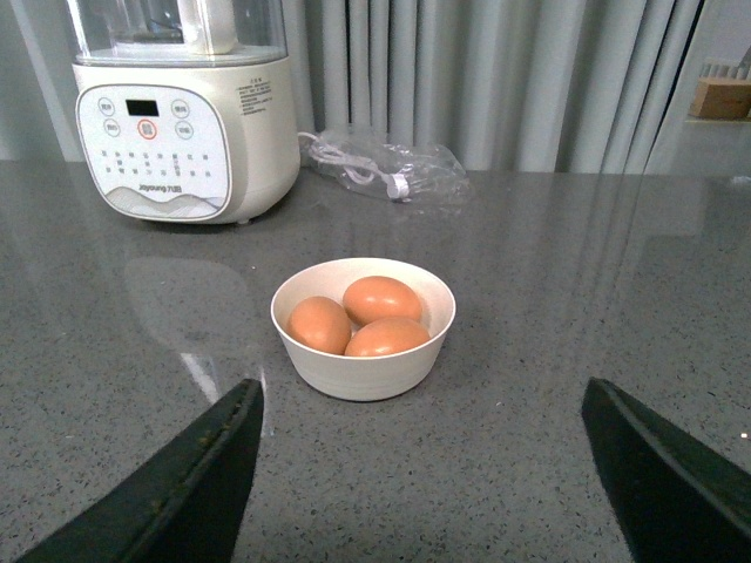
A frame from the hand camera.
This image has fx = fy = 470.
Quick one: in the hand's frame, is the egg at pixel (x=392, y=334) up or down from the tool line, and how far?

Down: 93 millimeters.

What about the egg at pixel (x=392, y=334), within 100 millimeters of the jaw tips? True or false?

False.

